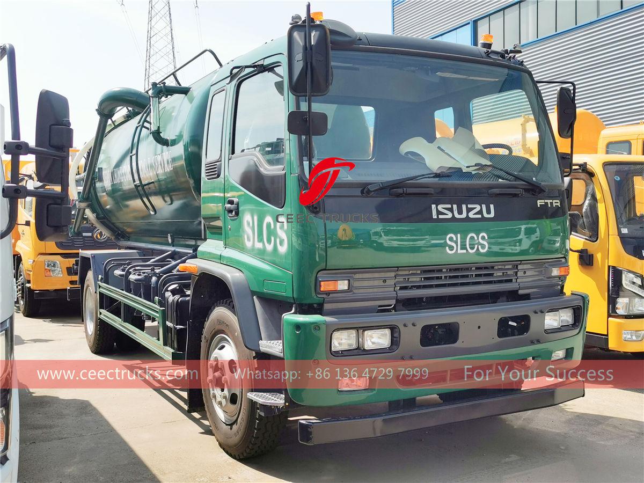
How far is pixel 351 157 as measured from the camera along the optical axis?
3623mm

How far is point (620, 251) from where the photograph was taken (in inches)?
232

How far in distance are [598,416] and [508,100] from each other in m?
2.60

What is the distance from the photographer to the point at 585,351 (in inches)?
283

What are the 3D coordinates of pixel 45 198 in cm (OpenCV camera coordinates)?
(-135, -21, 309)

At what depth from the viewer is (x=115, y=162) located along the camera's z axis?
23.4 feet

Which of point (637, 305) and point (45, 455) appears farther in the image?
point (637, 305)

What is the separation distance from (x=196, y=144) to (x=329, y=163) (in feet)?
6.13

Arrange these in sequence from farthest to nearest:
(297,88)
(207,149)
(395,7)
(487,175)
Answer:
(395,7)
(207,149)
(487,175)
(297,88)

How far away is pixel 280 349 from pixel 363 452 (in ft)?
4.13

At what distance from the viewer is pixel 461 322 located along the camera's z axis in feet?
12.0

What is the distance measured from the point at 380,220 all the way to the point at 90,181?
554 centimetres

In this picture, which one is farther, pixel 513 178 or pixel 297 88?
pixel 513 178

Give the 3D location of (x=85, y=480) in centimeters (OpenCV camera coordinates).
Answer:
(-145, 146, 387)

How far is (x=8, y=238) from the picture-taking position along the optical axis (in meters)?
2.99

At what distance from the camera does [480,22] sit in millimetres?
25172

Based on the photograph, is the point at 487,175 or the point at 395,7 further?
the point at 395,7

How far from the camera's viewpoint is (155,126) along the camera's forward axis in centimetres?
575

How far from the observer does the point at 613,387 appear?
231 inches

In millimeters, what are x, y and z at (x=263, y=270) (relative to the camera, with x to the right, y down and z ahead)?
(-347, 171, 3764)

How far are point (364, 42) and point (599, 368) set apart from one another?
4476mm

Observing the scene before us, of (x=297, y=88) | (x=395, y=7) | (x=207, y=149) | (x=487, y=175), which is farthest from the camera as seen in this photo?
(x=395, y=7)

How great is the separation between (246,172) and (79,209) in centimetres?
501
